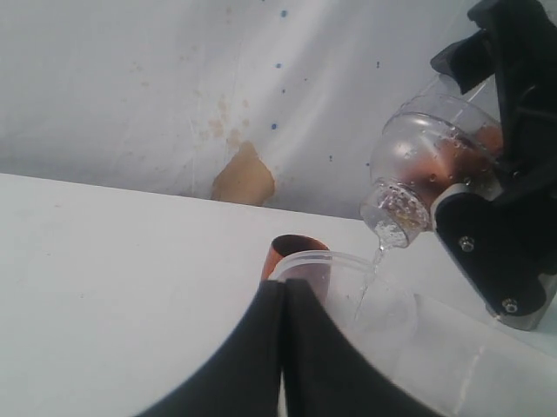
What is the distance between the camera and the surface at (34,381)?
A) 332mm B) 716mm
A
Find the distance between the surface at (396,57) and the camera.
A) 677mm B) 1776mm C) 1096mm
A
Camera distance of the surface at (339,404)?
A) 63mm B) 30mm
A
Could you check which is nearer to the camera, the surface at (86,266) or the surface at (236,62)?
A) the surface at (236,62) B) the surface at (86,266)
B
